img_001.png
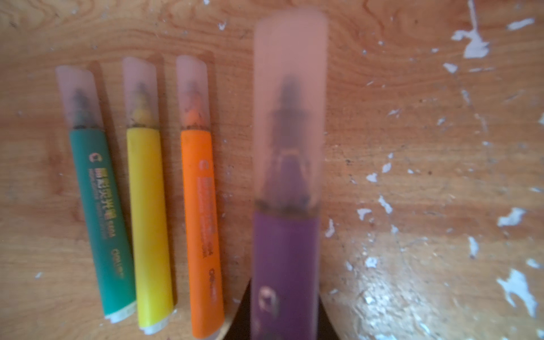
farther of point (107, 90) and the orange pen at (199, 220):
point (107, 90)
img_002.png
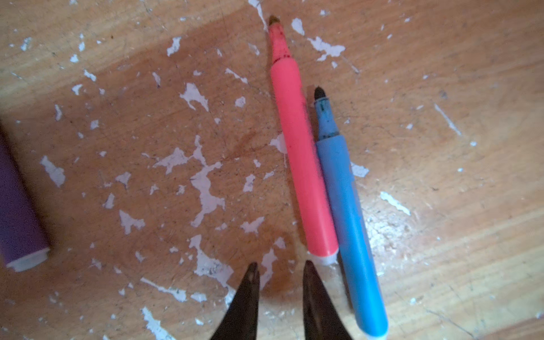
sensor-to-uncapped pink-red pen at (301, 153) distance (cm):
9.8
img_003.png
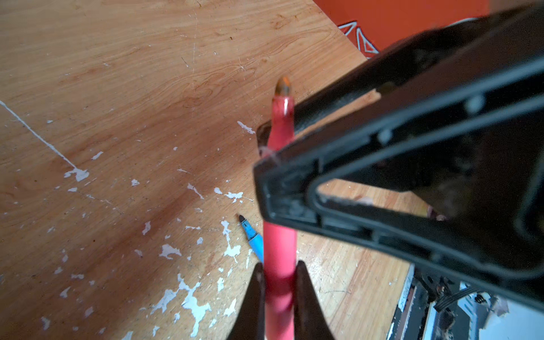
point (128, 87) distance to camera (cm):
22.5
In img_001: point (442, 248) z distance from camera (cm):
9.1
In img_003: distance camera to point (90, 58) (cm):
22.1
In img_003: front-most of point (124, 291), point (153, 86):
point (124, 291)
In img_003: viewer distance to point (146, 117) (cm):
22.0
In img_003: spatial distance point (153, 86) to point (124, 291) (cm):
20.6
